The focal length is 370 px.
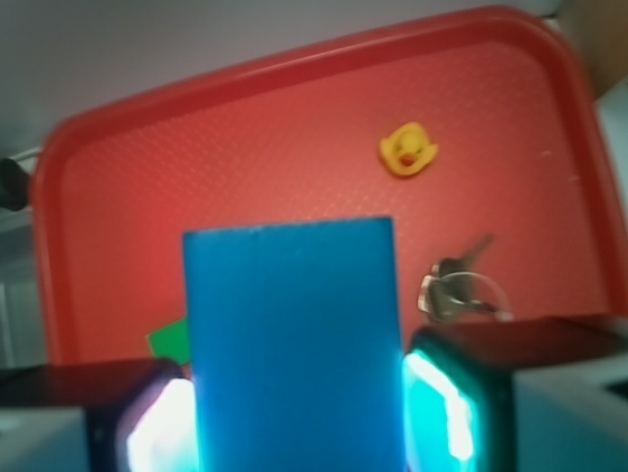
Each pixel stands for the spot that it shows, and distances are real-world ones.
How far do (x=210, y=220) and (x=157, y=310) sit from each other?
0.076 meters

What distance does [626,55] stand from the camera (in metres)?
0.215

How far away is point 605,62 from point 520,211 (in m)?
0.116

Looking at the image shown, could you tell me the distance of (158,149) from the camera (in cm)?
27.7

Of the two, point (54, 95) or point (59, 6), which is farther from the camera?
point (54, 95)

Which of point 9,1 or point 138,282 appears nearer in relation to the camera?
point 9,1

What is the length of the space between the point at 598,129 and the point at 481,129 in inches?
3.02

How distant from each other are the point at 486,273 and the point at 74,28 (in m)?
0.301

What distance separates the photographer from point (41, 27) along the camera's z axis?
202 mm

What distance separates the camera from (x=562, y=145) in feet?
0.817

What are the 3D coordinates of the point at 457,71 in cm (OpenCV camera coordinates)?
(10.2, -11.7, 26.3)

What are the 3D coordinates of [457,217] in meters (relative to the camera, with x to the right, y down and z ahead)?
(0.096, -0.012, 0.249)

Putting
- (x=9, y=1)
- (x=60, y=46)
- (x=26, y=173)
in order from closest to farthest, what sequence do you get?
(x=9, y=1)
(x=60, y=46)
(x=26, y=173)

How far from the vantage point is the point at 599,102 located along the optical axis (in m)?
0.250

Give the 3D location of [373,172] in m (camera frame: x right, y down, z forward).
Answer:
(0.041, -0.044, 0.258)

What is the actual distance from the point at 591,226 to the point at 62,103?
1.270 ft

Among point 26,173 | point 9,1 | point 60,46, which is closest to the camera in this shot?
point 9,1

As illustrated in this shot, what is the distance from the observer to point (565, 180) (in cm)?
24.6

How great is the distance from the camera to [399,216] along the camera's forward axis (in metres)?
0.252

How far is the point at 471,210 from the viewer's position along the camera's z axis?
249 millimetres

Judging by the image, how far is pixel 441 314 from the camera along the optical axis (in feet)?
0.767

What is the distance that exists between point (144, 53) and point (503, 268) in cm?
28.0
